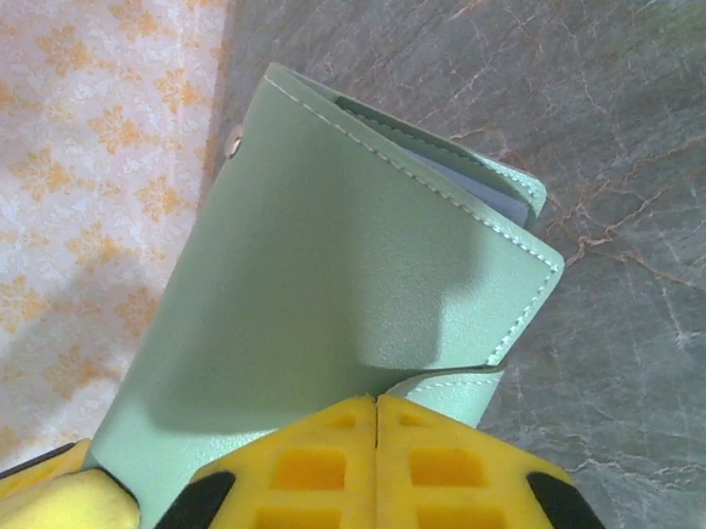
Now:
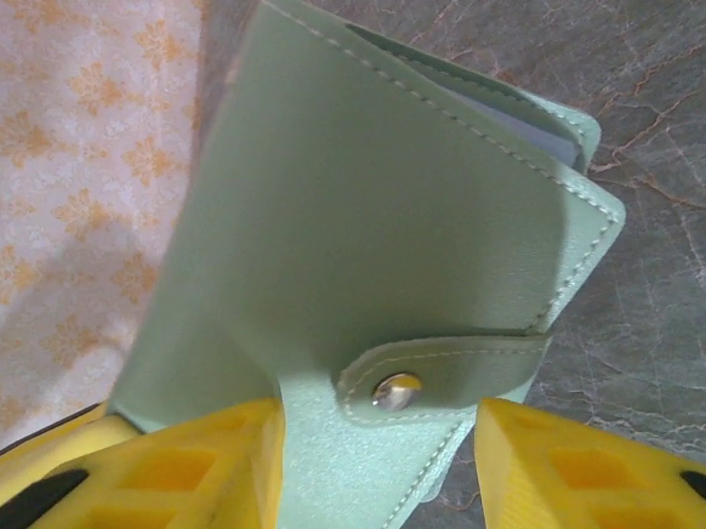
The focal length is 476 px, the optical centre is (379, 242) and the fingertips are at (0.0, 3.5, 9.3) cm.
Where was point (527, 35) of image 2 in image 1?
[532, 123]
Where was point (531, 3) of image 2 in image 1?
[536, 96]
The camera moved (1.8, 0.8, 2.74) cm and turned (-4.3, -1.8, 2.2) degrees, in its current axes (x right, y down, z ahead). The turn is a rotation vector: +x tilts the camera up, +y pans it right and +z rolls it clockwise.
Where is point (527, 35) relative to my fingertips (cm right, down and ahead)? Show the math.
Same point in image 1: (532, 123)
Lens distortion: small
Corrected for the turn = (532, 123) rotated by (4.3, 1.8, -2.2) degrees = (547, 76)
Parallax in y = 76 - 35 = 41 px
Pixels from centre = 76 - 242 = -166 px
Depth = (focal length · move down - pixels from centre · move ahead) / parallax = (476 · 0.8 - (-166) · 2.74) / 41 = (380.8 - (-454.84)) / 41 = 835.64 / 41 = 20.4 cm
Right of the camera = (x - centre x) · depth / focal length = (527 - 379) · 20.4 / 476 = 6.3 cm
Down from the camera = (y - centre y) · depth / focal length = (35 - 242) · 20.4 / 476 = -8.9 cm
From the fingertips = (right, down, depth) - fingertips = (6.3, -8.9, 20.4) - (0.0, 3.5, 9.3) = (6.3, -12.4, 11.1) cm
Would closing now pinch that exact spot? no
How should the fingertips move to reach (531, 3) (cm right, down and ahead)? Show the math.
Same point in image 1: (536, 96)
Lens distortion: small
Corrected for the turn = (536, 96) rotated by (4.3, 1.8, -2.2) degrees = (551, 48)
Parallax in y = 48 - 3 = 45 px
Pixels from centre = 48 - 242 = -194 px
Depth = (focal length · move down - pixels from centre · move ahead) / parallax = (476 · 0.8 - (-194) · 2.74) / 45 = (380.8 - (-531.56)) / 45 = 912.36 / 45 = 20.3 cm
Right of the camera ≈ 6.6 cm
Down from the camera ≈ -10.3 cm
From the fingertips = (right, down, depth) - fingertips = (6.6, -10.3, 20.3) - (0.0, 3.5, 9.3) = (6.6, -13.8, 11.0) cm
Would closing now pinch that exact spot? no
